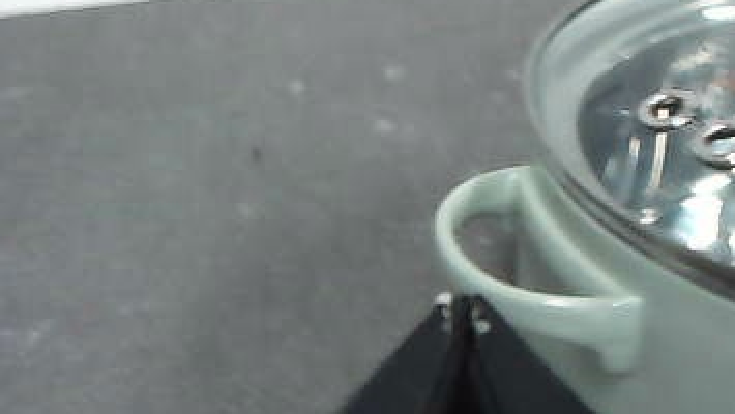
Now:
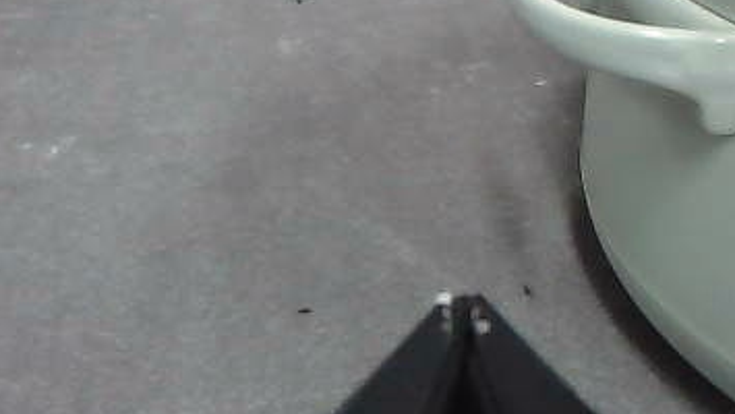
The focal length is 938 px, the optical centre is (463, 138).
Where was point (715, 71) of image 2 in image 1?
[610, 329]
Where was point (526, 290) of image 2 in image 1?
out of view
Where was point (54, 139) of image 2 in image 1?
[33, 324]
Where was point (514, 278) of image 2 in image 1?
out of view
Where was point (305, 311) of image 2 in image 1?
out of view
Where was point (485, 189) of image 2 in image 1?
hidden
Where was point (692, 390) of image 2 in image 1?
out of view
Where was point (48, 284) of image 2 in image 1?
out of view
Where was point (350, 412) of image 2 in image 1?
on the gripper
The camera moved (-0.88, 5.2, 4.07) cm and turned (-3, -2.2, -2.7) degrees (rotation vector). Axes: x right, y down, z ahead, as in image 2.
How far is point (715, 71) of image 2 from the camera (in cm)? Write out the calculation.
In image 1: (610, 329)
Lens distortion: small
Without the rotation = (610, 329) rotated by (3, 2.2, 2.7) degrees = (638, 287)
Parallax in y = 287 - 71 = 216 px
Pixels from centre = 287 - 138 = 149 px
Depth = (focal length * move down - pixels from centre * move ahead) / parallax = (938 * 5.2 - 149 * 4.07) / 216 = (4877.6 - 606.43) / 216 = 4271.17 / 216 = 19.8 cm
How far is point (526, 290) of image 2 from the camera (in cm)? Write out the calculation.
In image 1: out of view, so can't triangulate
Depth by eye: about 31.2 cm
